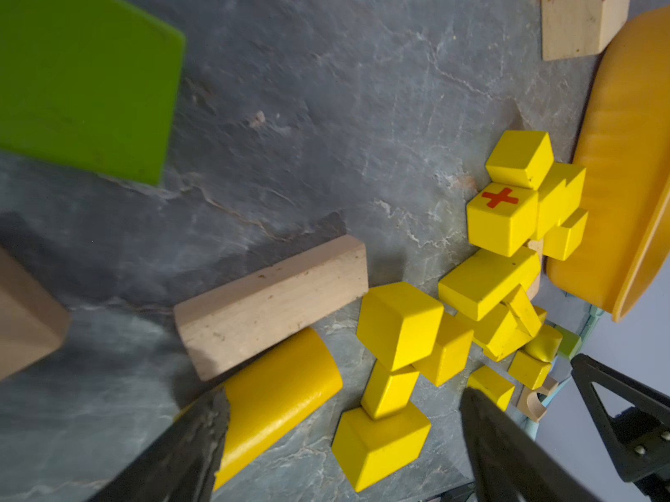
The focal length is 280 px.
(1) Given pixel <443, 397> and pixel <104, 190>, return the one farther from the camera.
Solution: pixel <443, 397>
(2) Pick the nearer of pixel <469, 63> and pixel <310, 216>.
Solution: pixel <310, 216>
(3) Distance from camera: which is greater, pixel <455, 123> or pixel <302, 70>?
Solution: pixel <455, 123>
(4) Tell me the distance between pixel <241, 280> and pixel <455, 123>.
Solution: ~5.1 inches
(5) How far into the scene is pixel <241, 280>, counting from the camera?
Solution: ~4.2 inches
(6) What distance is there between pixel <302, 70> and pixel <104, 190>?
Solution: ~2.8 inches
